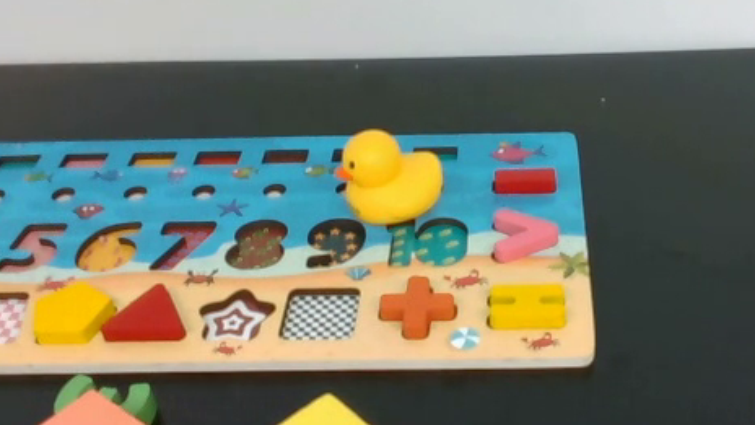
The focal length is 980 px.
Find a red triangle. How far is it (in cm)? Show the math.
Location: (150, 318)
Opposite edges: (143, 295), (143, 341)
Apparent size = 341 − 295 = 46 px
Physical size ≈ 1.9 cm
Depth = focal length × physical size / apparent size = 980 × 1.9 / 46 = 40.5 cm
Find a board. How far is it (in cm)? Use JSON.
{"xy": [244, 240], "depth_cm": 44.5}
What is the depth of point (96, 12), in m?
0.58
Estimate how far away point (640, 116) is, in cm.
52.7
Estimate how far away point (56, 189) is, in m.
0.49
